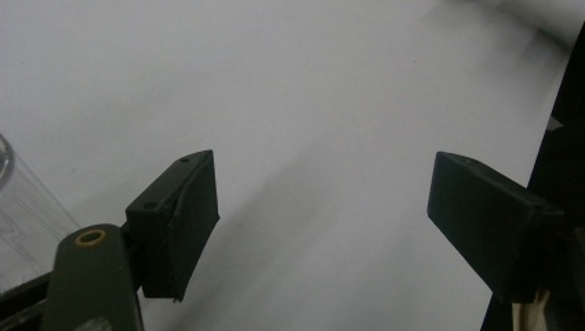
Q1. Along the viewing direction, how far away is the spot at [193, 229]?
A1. 80mm.

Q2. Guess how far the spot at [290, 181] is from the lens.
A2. 154mm.

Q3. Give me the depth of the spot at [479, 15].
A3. 296mm.

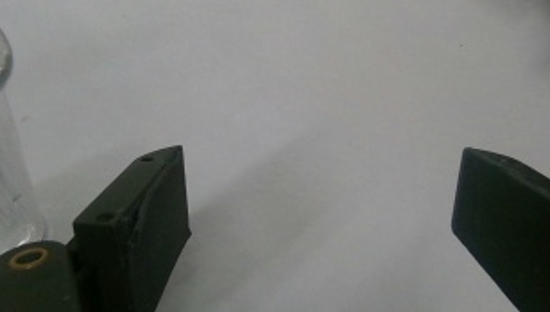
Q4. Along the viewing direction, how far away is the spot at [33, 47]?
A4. 136mm.

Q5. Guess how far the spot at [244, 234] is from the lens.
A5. 132mm.

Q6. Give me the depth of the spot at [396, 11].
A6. 229mm.

